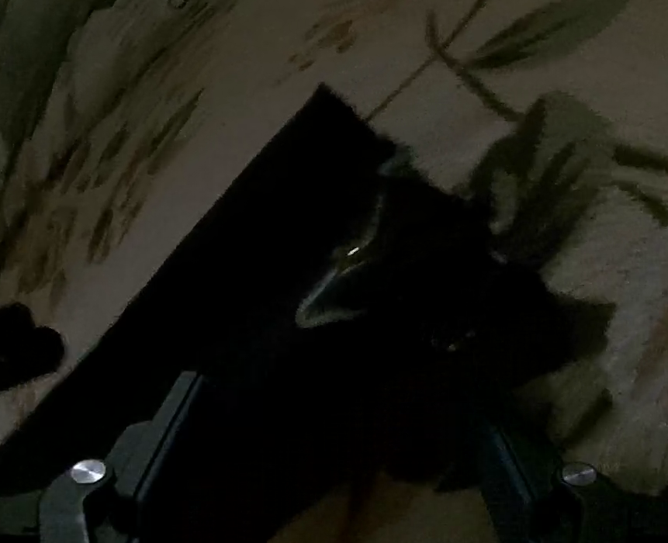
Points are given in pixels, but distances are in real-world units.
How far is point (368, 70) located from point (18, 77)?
59.2cm

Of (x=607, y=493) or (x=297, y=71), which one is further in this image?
(x=297, y=71)

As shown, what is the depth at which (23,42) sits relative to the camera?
0.502 metres

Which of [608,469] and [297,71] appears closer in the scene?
[608,469]

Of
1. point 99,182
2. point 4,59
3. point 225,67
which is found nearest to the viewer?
point 225,67

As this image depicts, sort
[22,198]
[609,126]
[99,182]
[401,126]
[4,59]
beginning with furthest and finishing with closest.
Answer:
[22,198]
[4,59]
[99,182]
[401,126]
[609,126]

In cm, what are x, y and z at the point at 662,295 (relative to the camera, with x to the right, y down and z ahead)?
(8.2, 0.7, 10.0)

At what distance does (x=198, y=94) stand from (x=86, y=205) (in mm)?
175

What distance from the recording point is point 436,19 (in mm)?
206

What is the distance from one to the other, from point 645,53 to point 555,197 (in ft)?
0.216

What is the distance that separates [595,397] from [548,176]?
0.069m

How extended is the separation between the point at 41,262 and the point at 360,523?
50.1cm

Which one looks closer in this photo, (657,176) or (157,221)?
(657,176)

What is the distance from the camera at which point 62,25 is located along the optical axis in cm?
48.0

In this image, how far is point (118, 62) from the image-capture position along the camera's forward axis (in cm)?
49.1

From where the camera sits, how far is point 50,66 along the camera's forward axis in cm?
53.6

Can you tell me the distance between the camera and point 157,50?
1.614 ft

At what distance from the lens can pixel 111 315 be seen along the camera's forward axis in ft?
0.994

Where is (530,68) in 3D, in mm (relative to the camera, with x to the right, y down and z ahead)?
(73, -75, 157)

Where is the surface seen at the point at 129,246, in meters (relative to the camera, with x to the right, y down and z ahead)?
(-0.148, -0.018, 0.328)

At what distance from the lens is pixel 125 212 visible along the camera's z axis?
363 millimetres

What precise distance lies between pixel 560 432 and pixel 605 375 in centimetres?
1.8

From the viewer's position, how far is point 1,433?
38.9 centimetres
